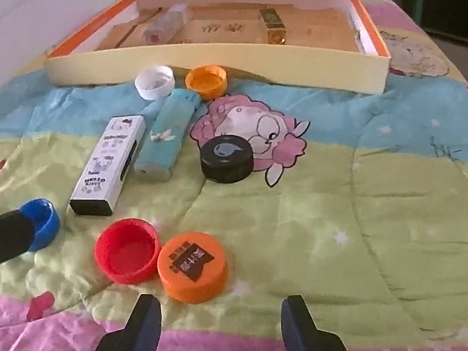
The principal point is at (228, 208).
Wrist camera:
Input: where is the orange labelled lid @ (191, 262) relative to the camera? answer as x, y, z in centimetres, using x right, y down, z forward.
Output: (-1.3, 1.9, 14.0)
